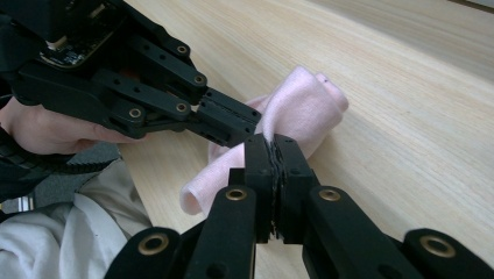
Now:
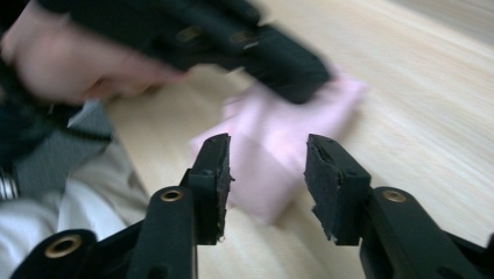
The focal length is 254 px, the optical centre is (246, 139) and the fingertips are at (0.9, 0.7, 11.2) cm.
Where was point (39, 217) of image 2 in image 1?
[47, 228]
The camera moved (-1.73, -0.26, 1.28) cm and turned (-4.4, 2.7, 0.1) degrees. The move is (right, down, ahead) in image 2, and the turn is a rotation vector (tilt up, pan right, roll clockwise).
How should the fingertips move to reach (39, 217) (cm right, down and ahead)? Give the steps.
In image 1: (47, 228)
Lens distortion: small
Corrected for the turn = (47, 228) rotated by (4.4, -2.7, -0.1) degrees = (32, 210)
Shift in x = 32 - 39 = -7 px, too small to triangulate
Estimated depth ≈ 22.9 cm
Right of the camera ≈ -18.9 cm
Down from the camera ≈ 7.2 cm
Offset = (right, down, depth) - fingertips = (-18.9, 7.2, 22.9) - (0.9, 0.7, 11.2) = (-19.8, 6.5, 11.7) cm
Between the fingers? no
